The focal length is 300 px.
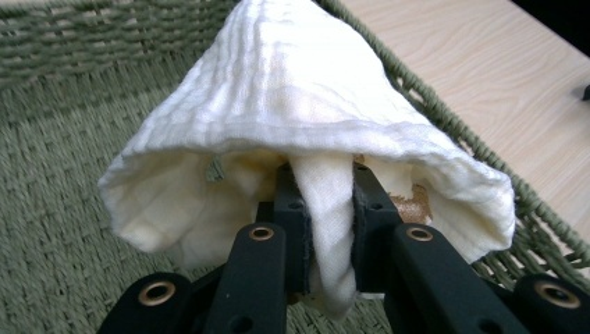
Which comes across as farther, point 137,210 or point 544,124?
point 544,124

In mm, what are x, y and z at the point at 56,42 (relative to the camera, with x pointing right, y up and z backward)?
(-180, 94, -225)

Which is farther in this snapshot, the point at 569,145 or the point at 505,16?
the point at 505,16

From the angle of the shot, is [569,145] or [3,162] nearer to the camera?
[3,162]

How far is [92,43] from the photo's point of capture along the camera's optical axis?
0.787ft

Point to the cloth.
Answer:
[299, 105]

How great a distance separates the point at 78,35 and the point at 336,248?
261 mm

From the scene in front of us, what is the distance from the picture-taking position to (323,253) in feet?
0.267

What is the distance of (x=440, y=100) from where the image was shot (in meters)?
0.151

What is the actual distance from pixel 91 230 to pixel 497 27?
1.892 ft

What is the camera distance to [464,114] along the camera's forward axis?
33.7cm

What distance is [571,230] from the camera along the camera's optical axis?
4.93 inches

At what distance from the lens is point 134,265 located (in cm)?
19.4

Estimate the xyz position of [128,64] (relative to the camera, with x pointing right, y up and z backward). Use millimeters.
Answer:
(-150, 93, -271)

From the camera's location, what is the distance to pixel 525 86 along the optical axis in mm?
392

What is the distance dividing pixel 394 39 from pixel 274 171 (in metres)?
0.353

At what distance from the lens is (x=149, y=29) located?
0.257m

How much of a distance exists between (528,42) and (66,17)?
0.575 metres
